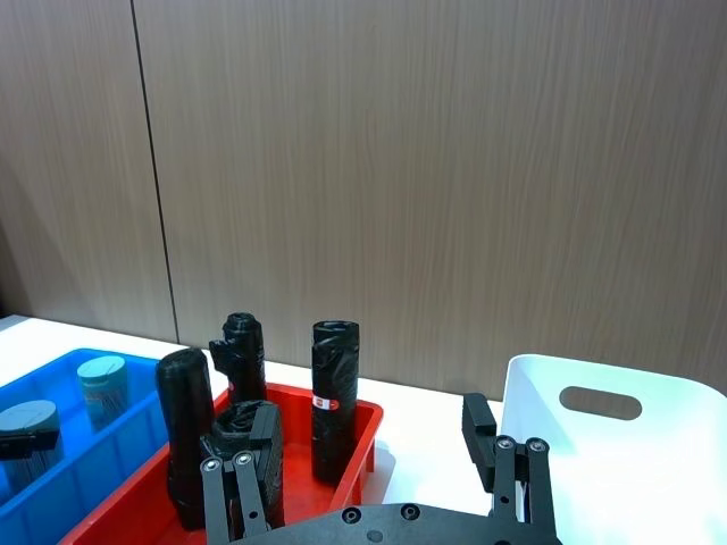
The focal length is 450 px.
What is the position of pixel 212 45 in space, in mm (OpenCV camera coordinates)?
(-192, -294, 574)

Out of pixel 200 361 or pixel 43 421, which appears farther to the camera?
pixel 43 421

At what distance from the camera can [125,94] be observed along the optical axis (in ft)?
2.077

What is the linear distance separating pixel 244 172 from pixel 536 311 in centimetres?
42.6

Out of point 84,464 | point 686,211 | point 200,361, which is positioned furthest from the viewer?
point 686,211

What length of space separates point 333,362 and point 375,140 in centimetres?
28.1

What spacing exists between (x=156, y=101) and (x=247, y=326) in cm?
38.4

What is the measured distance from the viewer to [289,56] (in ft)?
1.799

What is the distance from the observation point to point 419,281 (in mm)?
585

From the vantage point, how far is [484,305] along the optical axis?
569mm

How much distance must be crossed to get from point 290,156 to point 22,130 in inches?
18.46

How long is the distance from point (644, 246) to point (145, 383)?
604 mm

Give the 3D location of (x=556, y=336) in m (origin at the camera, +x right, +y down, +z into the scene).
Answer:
(0.242, 0.079, 0.553)

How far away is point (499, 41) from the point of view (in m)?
0.473

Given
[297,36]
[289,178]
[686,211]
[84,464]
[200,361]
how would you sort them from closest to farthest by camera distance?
[200,361]
[84,464]
[686,211]
[297,36]
[289,178]

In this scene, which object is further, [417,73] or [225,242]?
[225,242]

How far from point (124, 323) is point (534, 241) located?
0.676 metres

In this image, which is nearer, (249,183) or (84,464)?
(84,464)

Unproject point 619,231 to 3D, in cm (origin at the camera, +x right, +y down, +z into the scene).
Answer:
(28.7, -4.7, 49.4)

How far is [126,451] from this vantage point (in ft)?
1.478

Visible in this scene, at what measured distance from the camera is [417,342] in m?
0.614

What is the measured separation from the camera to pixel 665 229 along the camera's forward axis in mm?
480

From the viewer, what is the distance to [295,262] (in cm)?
63.4
